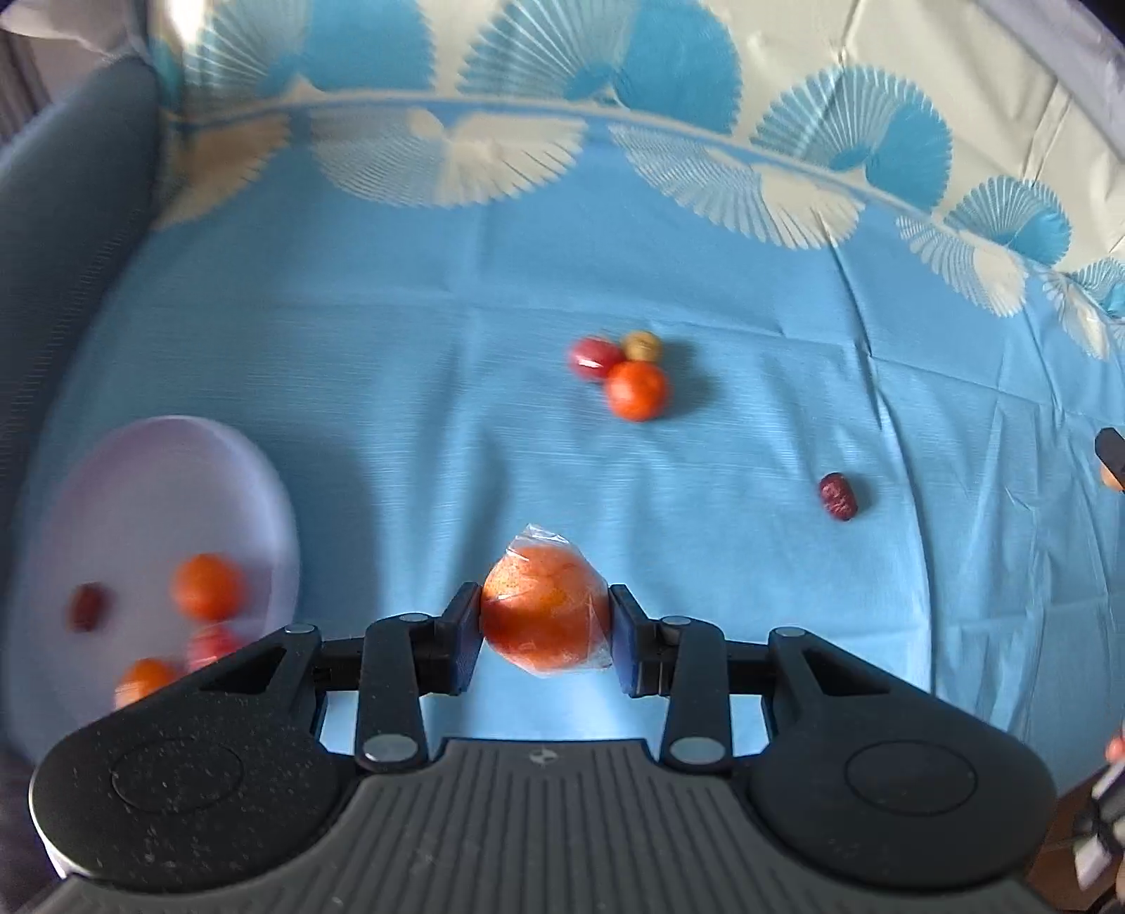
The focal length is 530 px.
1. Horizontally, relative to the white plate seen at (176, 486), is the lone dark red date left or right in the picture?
right
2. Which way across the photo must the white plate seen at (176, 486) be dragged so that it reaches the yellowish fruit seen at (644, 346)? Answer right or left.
right
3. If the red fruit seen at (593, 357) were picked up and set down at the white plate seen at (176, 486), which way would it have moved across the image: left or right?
left
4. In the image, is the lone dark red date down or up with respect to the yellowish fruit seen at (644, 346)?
down
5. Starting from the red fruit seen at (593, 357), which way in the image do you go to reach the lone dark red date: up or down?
down
